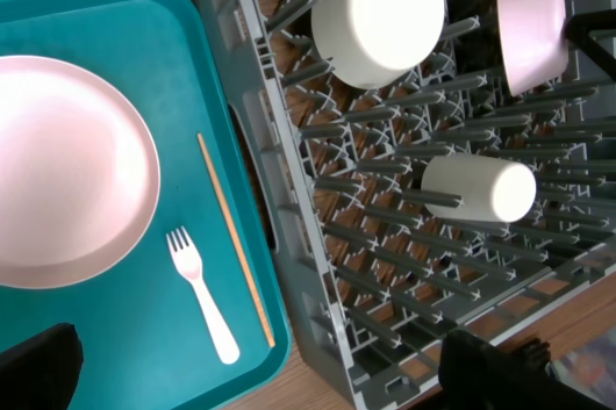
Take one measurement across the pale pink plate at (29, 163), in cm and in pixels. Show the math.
True size ~ 18.6 cm
Edges: (27, 56), (27, 287)
Apparent size = 287 - 56 = 231 px
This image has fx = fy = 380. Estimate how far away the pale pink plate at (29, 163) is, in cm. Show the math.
Depth = focal length * true size / apparent size = 380 * 18.6 / 231 = 30.6 cm
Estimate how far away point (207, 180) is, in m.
0.37
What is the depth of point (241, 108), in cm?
32.8
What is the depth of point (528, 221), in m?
0.50
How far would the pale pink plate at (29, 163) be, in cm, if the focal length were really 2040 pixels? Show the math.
Depth = focal length * true size / apparent size = 2040 * 18.6 / 231 = 164.3 cm
